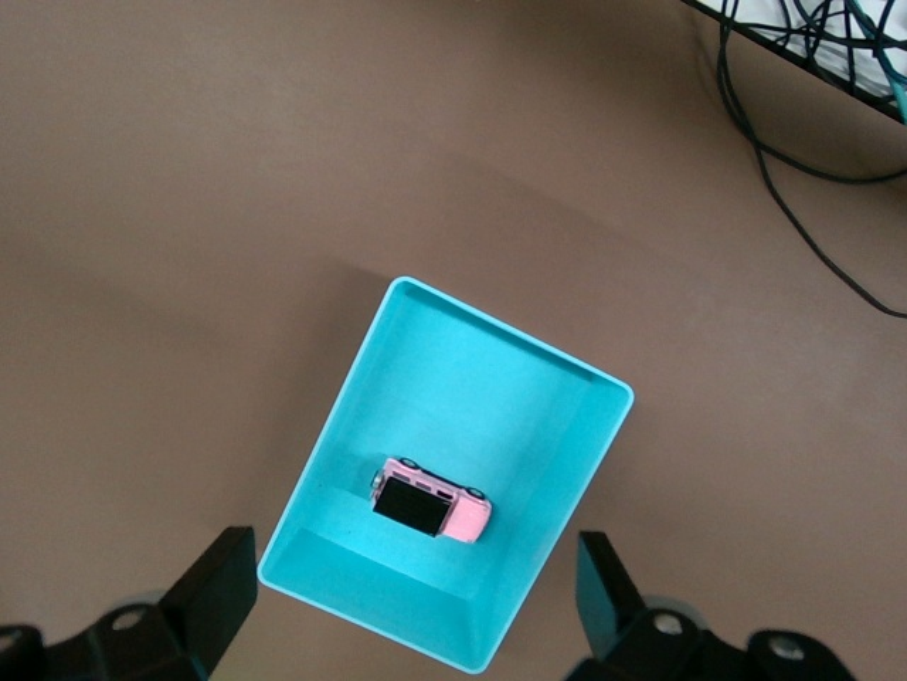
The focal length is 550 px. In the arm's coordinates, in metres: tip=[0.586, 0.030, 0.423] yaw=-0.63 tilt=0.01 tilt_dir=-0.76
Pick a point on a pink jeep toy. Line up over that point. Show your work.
Pink jeep toy: pixel (434, 507)
Where the gripper would land: (437, 356)
Error right in the image: about -0.005 m
Error up in the image: about -0.144 m
Image right, in the arm's axes = (cos(yaw), sin(yaw)) = (cos(-0.63), sin(-0.63)) = (0.808, -0.589)
Image up, in the arm's axes = (-sin(yaw), cos(yaw)) = (0.589, 0.808)
Move = error right * image right + error up * image up = -0.005 * (0.808, -0.589) + (-0.144) * (0.589, 0.808) = (-0.089, -0.113) m
Target = tip + move = (0.586, 0.030) + (-0.089, -0.113) = (0.497, -0.083) m
Length of the move = sqrt((-0.089)^2 + (-0.113)^2) = 0.144 m
Lined up before moving (within 0.02 m)? 0.144 >= 0.02, so no
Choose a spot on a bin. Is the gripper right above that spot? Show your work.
Bin: pixel (482, 413)
Where the gripper would land: (437, 356)
Error right in the image: about 0.045 m
Error up in the image: about -0.060 m
Image right, in the arm's axes = (cos(yaw), sin(yaw)) = (cos(-0.63), sin(-0.63)) = (0.808, -0.589)
Image up, in the arm's axes = (-sin(yaw), cos(yaw)) = (0.589, 0.808)
Move = error right * image right + error up * image up = 0.045 * (0.808, -0.589) + (-0.060) * (0.589, 0.808) = (0.001, -0.075) m
Target = tip + move = (0.586, 0.030) + (0.001, -0.075) = (0.587, -0.045) m
Length of the move = sqrt(0.001^2 + (-0.075)^2) = 0.075 m
Lined up (within 0.02 m)? 0.075 >= 0.02, so no
